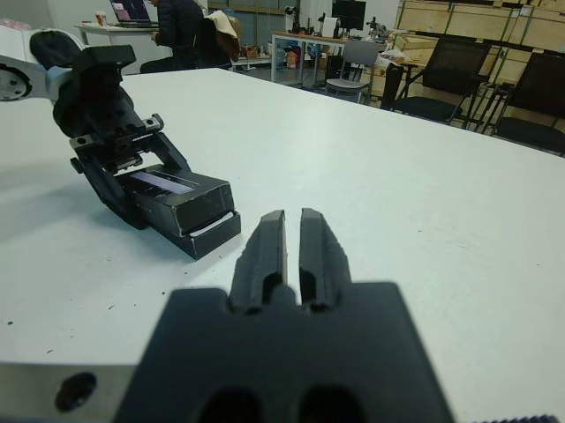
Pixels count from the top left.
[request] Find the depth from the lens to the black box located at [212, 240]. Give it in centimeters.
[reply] 21.1 cm
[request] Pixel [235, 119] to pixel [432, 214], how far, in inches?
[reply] 14.8 in
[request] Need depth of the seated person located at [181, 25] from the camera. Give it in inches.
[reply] 66.6 in
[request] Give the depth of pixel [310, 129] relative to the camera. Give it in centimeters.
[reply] 47.0 cm
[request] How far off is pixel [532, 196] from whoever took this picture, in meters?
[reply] 0.330 m
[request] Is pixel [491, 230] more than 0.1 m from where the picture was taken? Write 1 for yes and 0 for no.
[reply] 1
